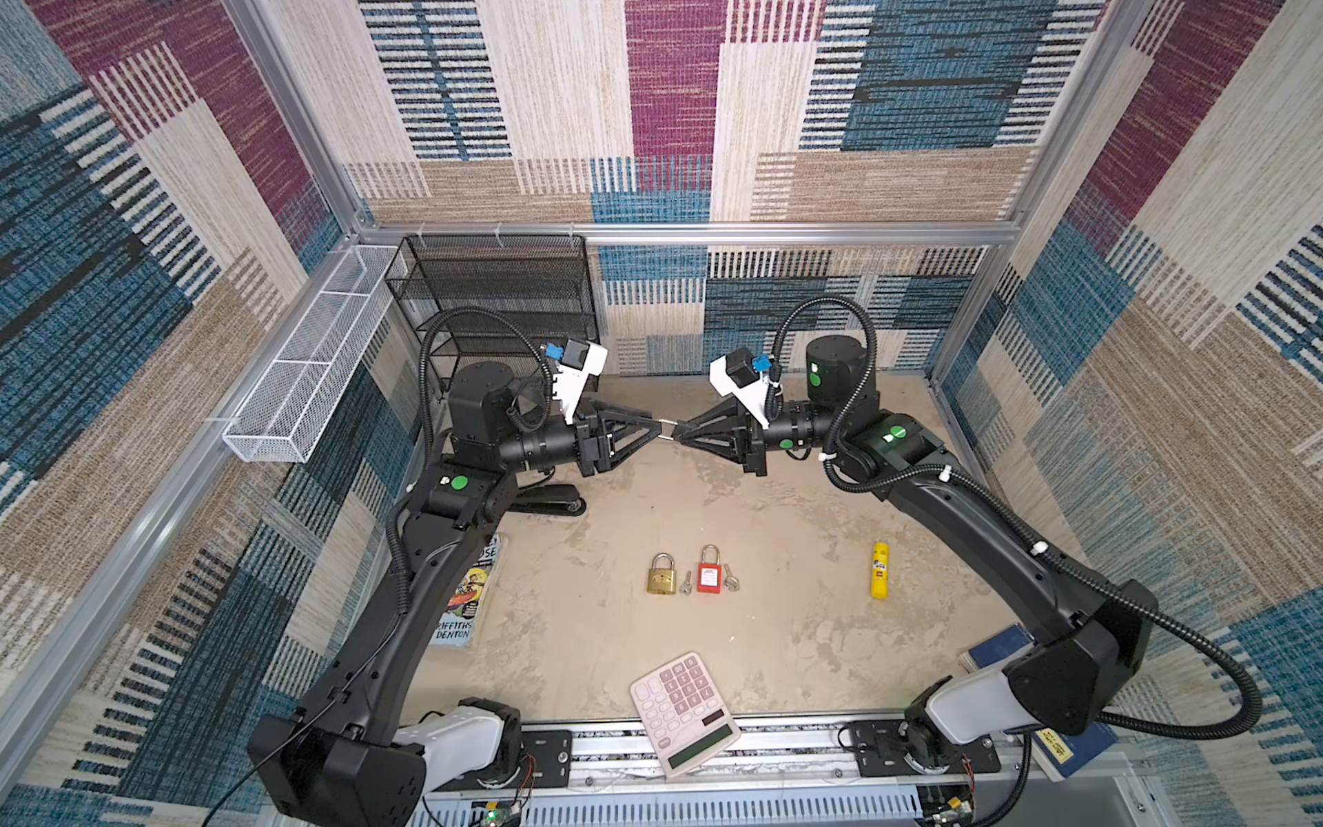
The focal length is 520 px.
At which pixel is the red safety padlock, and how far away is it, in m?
(709, 570), 0.905 m
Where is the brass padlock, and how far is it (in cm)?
(661, 580), 90.2 cm
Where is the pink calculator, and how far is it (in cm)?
(687, 722), 75.7 cm
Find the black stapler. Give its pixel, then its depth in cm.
(576, 506), 100.1 cm
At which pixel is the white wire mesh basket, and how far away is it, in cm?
(315, 366), 77.7 cm
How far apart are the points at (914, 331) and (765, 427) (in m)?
0.79
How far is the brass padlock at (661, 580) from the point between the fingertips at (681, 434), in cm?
36.3
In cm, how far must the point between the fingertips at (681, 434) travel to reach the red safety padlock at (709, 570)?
35.7
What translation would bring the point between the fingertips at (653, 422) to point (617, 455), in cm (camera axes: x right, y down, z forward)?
-4.0, 3.8, -4.1
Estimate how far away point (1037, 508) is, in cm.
95.9
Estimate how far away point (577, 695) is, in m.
0.80
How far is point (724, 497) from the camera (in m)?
1.03
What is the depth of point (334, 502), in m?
0.88
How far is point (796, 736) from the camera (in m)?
0.78
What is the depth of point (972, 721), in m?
0.59
